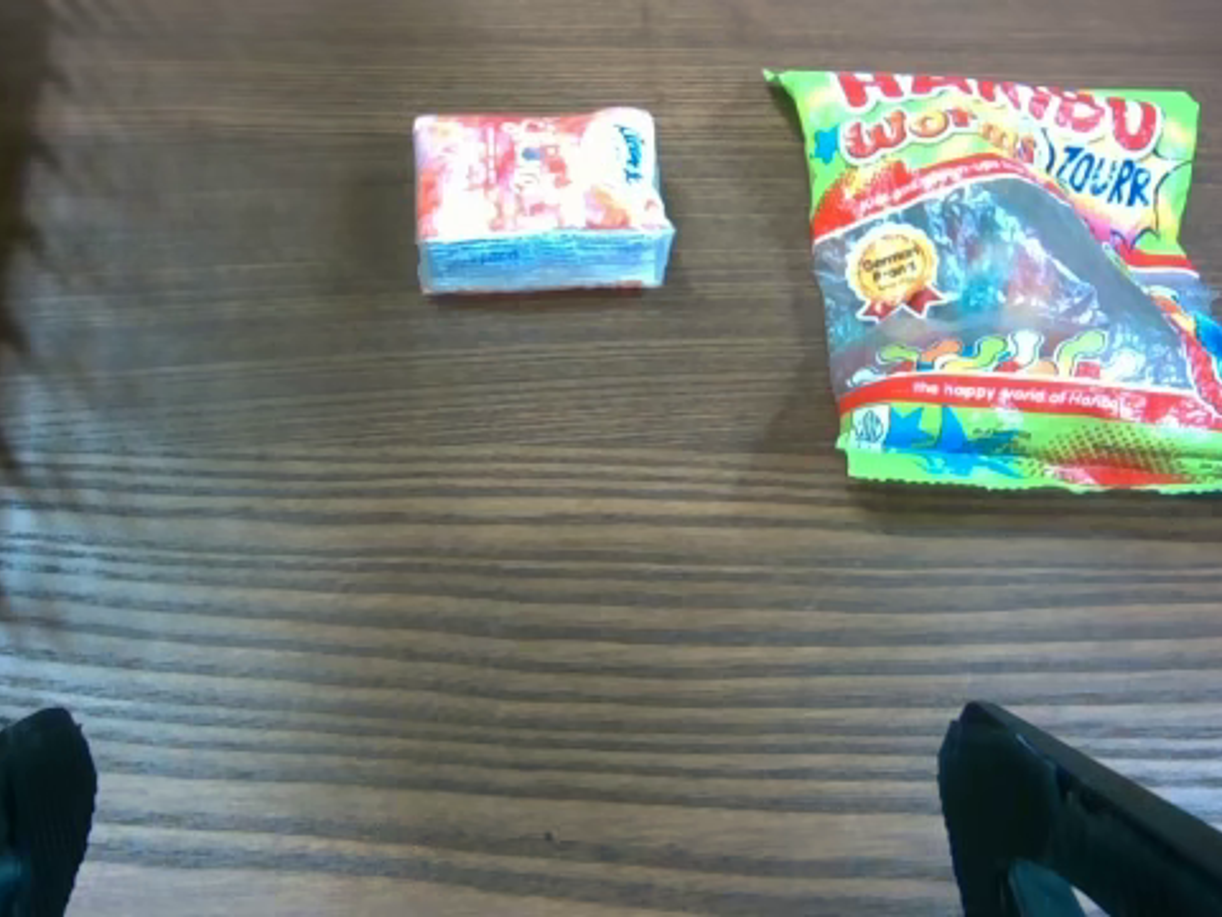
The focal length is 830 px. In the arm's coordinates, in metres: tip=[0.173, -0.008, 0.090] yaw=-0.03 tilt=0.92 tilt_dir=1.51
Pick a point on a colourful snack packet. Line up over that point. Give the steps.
Colourful snack packet: at (1042, 370)
Where the gripper would land: (498, 812)
Error right in the picture ≈ 0.136 m
Error up in the picture ≈ 0.103 m
Picture right, in the arm's axes = (cos(yaw), sin(yaw)) = (cos(-0.03), sin(-0.03)) = (1.000, -0.030)
Picture up, in the arm's axes = (-sin(yaw), cos(yaw)) = (0.030, 1.000)
Move = error right × picture right + error up × picture up = 0.136 × (1.000, -0.030) + 0.103 × (0.030, 1.000) = (0.139, 0.099) m
New position = tip + move = (0.173, -0.008) + (0.139, 0.099) = (0.312, 0.091) m
Distance to move = √(0.139² + 0.099²) = 0.171 m
Already lined up (within 0.02 m)? 0.171 ≥ 0.02, so no
